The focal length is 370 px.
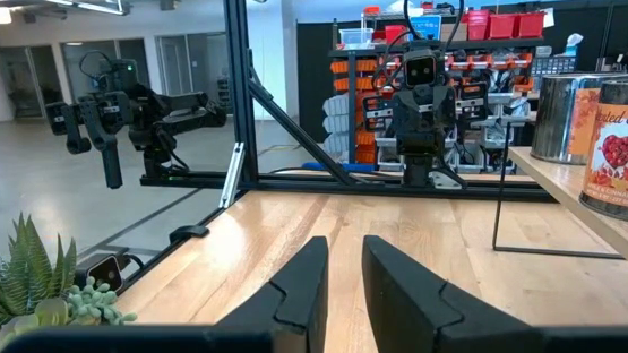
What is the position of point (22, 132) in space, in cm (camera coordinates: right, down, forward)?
(-396.3, -59.1, 488.9)

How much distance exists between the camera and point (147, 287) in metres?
0.450

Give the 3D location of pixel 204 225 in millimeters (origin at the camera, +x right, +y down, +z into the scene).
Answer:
(-192, 86, 636)

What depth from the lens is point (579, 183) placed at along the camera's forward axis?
32.4cm

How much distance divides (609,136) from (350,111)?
104.19 inches

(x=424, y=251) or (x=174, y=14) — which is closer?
(x=424, y=251)

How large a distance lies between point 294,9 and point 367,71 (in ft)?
8.571

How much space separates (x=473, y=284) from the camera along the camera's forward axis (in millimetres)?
436

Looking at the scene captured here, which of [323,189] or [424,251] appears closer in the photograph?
[424,251]

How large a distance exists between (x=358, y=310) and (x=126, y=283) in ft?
0.962

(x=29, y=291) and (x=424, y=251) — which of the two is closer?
(x=29, y=291)

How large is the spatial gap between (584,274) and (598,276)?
13mm

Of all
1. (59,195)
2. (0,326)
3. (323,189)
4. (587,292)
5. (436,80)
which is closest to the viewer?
(0,326)

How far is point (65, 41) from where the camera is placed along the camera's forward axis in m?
4.639

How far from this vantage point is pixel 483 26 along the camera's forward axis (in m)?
2.096

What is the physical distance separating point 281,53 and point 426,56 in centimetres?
466.8

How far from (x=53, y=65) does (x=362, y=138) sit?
4269 millimetres

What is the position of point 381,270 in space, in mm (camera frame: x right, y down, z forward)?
(16, 22, 84)

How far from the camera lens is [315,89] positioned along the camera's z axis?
3926 mm

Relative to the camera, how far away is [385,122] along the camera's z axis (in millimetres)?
641

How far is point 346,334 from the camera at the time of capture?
14.16 inches

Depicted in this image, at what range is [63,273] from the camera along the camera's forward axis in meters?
0.296

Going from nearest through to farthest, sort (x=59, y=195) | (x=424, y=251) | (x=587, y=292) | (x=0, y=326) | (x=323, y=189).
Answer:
(x=0, y=326)
(x=587, y=292)
(x=424, y=251)
(x=323, y=189)
(x=59, y=195)
